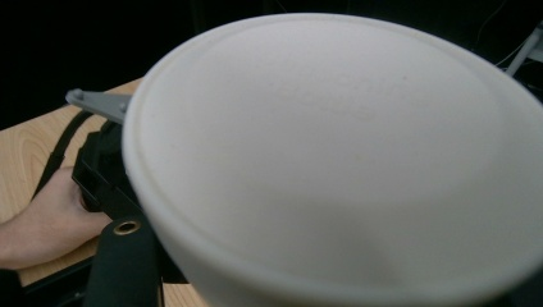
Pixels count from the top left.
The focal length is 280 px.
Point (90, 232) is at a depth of 20.8 cm.
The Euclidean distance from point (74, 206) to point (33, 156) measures 17.3 cm.
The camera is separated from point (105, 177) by 20.0 cm.
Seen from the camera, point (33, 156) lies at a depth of 32.6 cm.
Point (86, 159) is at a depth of 20.5 cm.
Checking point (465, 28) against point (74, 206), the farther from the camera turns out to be point (465, 28).
